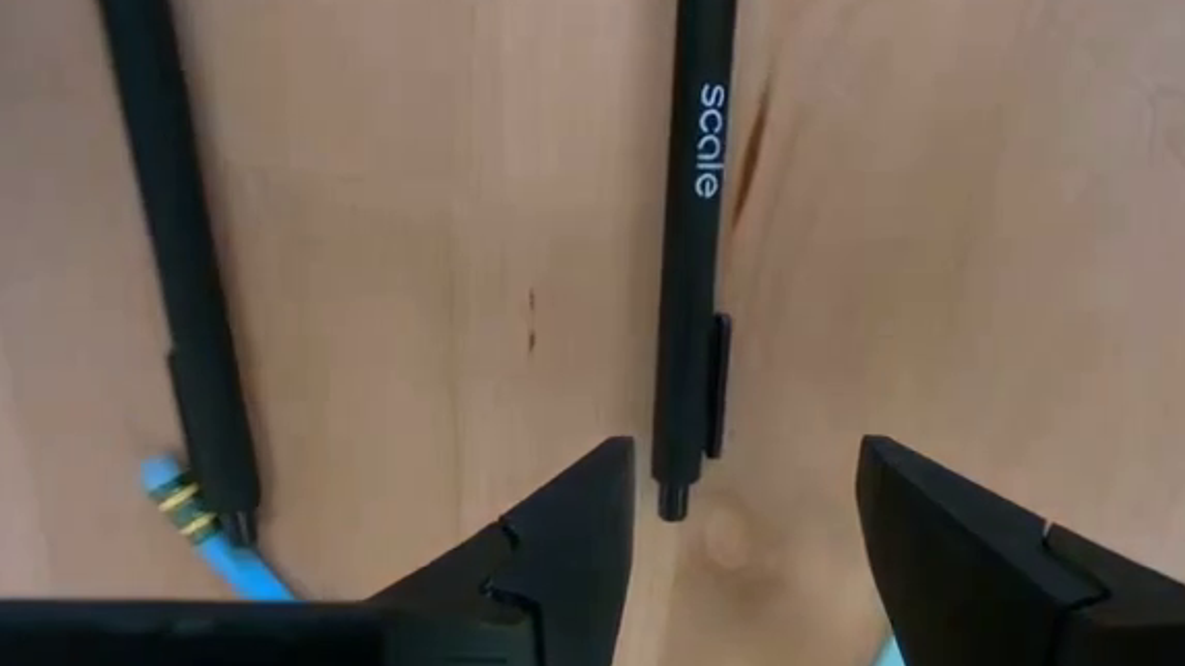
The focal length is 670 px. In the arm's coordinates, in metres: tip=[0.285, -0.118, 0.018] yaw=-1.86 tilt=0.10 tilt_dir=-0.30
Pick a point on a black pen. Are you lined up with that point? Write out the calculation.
Black pen: pixel (187, 280)
Where the gripper would land: (718, 415)
Offset right in the image ≈ -0.099 m
Offset up in the image ≈ 0.029 m
Image right, in the arm's axes = (cos(yaw), sin(yaw)) = (cos(-1.86), sin(-1.86)) = (-0.285, -0.958)
Image up, in the arm's axes = (-sin(yaw), cos(yaw)) = (0.958, -0.285)
Move = offset right × image right + offset up × image up = -0.099 × (-0.285, -0.958) + 0.029 × (0.958, -0.285) = (0.056, 0.087) m
New position = tip + move = (0.285, -0.118) + (0.056, 0.087) = (0.341, -0.031) m
Length of the move = √(0.056² + 0.087²) = 0.103 m
Lined up (within 0.02 m)? 0.103 ≥ 0.02, so no
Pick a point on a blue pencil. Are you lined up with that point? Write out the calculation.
Blue pencil: pixel (172, 489)
Where the gripper would land: (718, 415)
Offset right in the image ≈ -0.114 m
Offset up in the image ≈ -0.016 m
Image right, in the arm's axes = (cos(yaw), sin(yaw)) = (cos(-1.86), sin(-1.86)) = (-0.285, -0.958)
Image up, in the arm's axes = (-sin(yaw), cos(yaw)) = (0.958, -0.285)
Move = offset right × image right + offset up × image up = -0.114 × (-0.285, -0.958) + (-0.016) × (0.958, -0.285) = (0.017, 0.114) m
New position = tip + move = (0.285, -0.118) + (0.017, 0.114) = (0.302, -0.004) m
Length of the move = √(0.017² + 0.114²) = 0.115 m
Lined up (within 0.02 m)? 0.115 ≥ 0.02, so no
